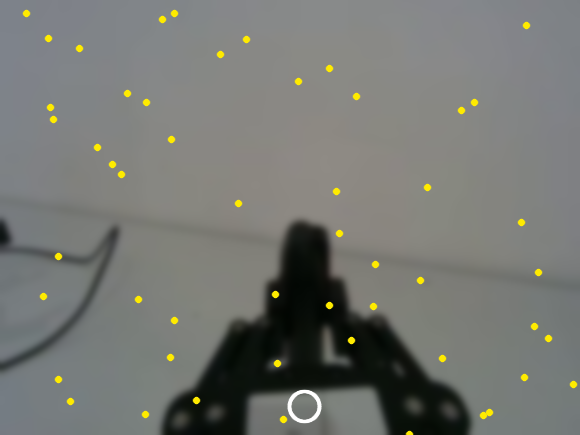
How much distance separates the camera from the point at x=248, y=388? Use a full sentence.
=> From the lens, the point at x=248, y=388 is about 11 cm away.
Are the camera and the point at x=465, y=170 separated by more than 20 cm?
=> yes
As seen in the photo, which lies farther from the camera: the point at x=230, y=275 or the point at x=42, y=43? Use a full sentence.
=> Between the point at x=42, y=43 and the point at x=230, y=275, the one that lies farther from the camera is the point at x=42, y=43.
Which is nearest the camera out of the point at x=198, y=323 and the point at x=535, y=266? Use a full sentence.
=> In the comparison between the point at x=198, y=323 and the point at x=535, y=266, the closer to the camera is the point at x=198, y=323.
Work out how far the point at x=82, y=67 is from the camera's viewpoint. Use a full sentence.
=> The distance from the camera to the point at x=82, y=67 is 49 cm.
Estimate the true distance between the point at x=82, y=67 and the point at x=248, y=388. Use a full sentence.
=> The point at x=248, y=388 lies at a distance from the point at x=82, y=67 of about 55 cm.
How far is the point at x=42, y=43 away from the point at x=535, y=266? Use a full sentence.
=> A straight line from the point at x=42, y=43 to the point at x=535, y=266 would be 72 cm long.
